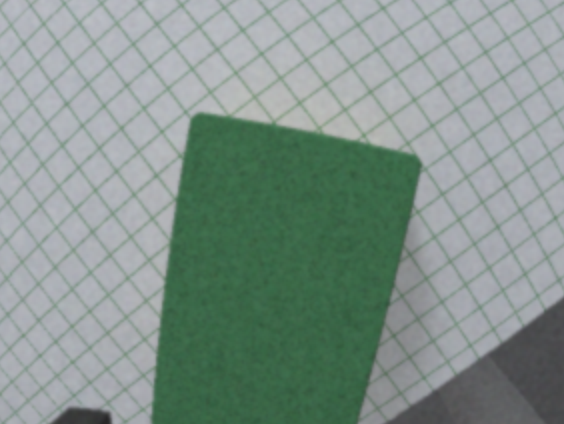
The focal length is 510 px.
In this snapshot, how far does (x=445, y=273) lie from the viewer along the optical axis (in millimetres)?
188

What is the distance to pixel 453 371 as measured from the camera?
192 mm

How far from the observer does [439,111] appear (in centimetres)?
18.1

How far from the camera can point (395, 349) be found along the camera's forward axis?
0.19 meters

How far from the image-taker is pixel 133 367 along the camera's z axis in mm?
198

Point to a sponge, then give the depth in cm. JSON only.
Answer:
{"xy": [279, 285], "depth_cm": 15.6}

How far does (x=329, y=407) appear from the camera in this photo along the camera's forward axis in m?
0.16

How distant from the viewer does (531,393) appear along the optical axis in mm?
856

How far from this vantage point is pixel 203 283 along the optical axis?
6.19 inches
